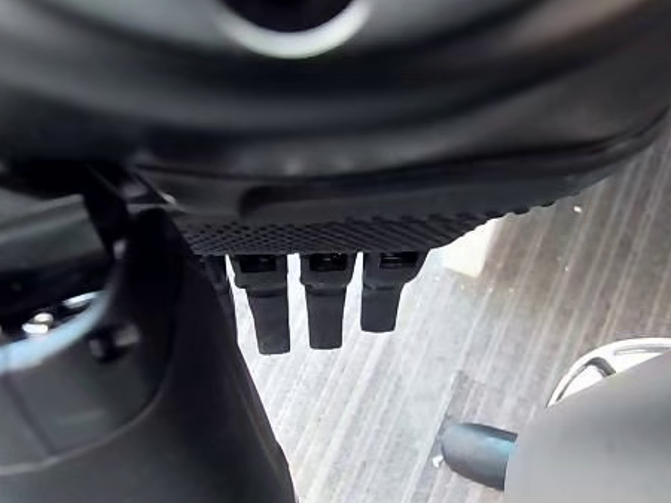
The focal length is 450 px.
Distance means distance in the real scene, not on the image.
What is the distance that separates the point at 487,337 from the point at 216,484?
62.3 cm

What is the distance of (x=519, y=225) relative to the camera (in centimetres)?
68.4

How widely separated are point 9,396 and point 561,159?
0.078 meters

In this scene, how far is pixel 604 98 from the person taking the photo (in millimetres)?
60

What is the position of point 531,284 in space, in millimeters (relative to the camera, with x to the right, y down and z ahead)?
(273, 49, 649)

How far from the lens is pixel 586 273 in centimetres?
64.1

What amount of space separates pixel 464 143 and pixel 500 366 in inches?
24.26

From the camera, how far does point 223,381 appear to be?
2.52 inches

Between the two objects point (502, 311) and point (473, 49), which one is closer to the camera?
point (473, 49)

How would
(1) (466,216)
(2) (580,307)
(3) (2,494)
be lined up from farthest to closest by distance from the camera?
(2) (580,307) > (1) (466,216) > (3) (2,494)

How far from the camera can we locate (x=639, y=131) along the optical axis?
0.230 feet

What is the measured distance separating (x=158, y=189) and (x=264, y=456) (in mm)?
47

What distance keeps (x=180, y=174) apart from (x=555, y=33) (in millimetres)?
46

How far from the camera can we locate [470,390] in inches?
24.13

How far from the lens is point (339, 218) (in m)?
0.078

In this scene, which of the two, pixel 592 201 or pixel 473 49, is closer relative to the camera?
pixel 473 49

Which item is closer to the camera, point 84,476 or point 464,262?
point 84,476

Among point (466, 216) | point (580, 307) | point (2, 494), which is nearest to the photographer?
point (2, 494)

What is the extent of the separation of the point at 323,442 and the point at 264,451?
1.988 ft

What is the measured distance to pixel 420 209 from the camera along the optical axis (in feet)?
0.251

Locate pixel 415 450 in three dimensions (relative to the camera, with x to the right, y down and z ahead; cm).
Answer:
(10.9, 27.3, 59.9)

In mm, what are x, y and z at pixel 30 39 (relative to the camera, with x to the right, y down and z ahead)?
(-29, -20, 43)

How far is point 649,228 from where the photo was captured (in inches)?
25.53
